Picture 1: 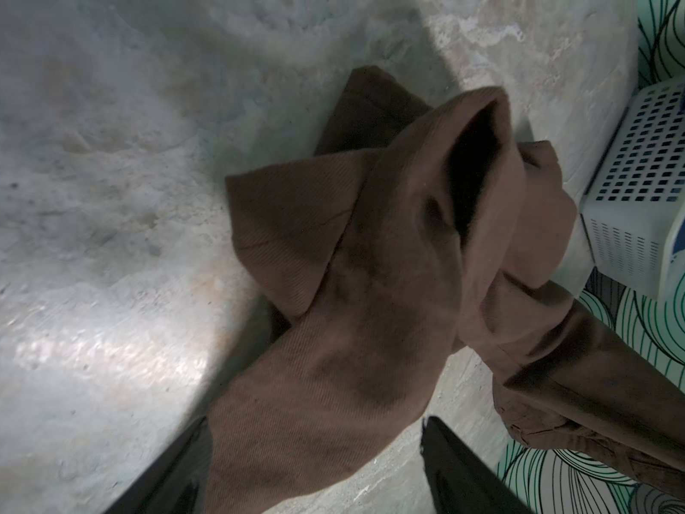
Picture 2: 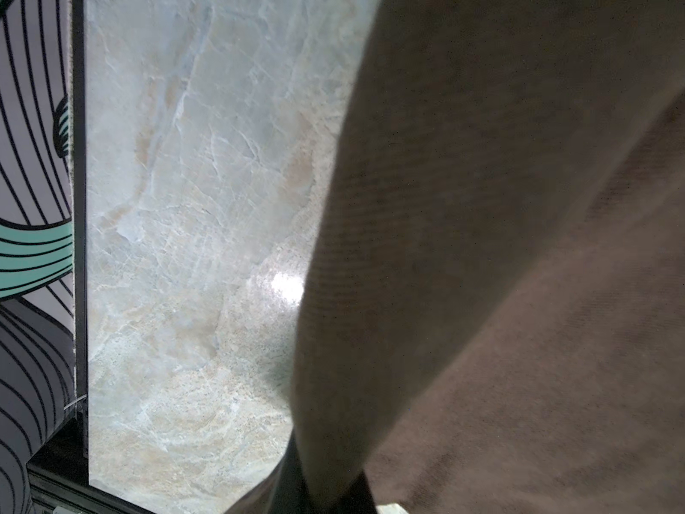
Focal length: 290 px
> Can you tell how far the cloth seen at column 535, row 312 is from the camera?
132 millimetres.
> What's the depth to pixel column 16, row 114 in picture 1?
87 millimetres.
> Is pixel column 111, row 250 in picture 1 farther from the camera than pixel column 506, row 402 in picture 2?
No.
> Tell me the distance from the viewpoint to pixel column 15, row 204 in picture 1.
91 millimetres.
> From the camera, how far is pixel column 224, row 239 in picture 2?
144 millimetres.
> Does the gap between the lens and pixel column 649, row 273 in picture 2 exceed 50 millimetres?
Yes.
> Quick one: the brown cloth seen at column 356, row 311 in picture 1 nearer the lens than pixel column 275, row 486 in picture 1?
Yes.
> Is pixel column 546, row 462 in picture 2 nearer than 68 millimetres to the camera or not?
No.
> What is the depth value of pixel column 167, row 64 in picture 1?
110 millimetres.
